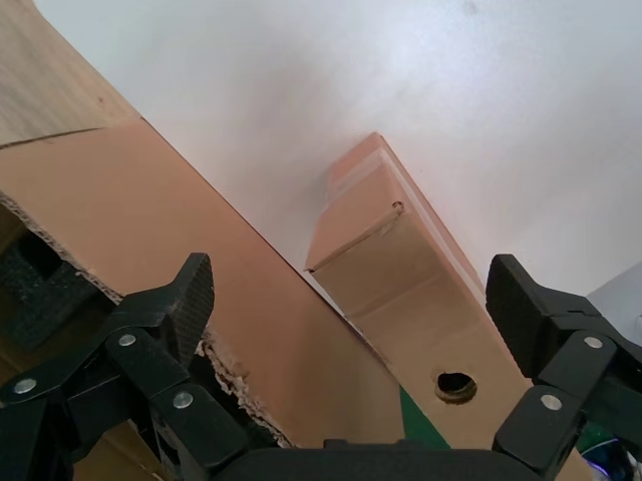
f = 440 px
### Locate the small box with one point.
400,271

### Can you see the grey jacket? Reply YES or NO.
NO

